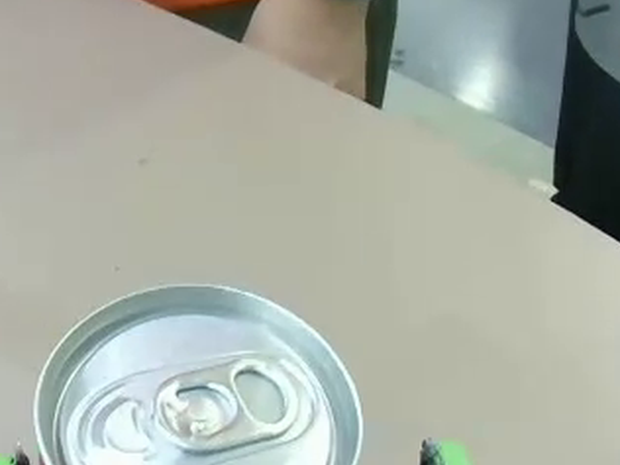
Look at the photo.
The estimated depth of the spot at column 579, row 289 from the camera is 0.269 m.
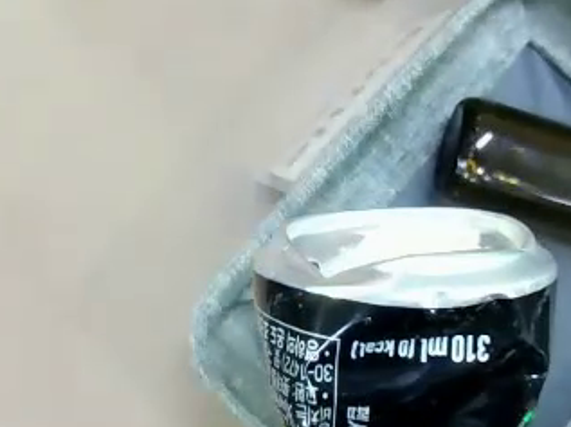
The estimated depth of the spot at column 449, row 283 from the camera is 0.098 m.
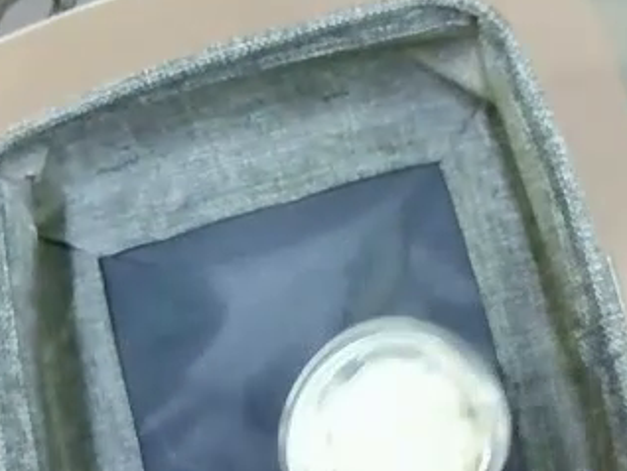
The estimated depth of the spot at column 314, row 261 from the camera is 0.311 m.
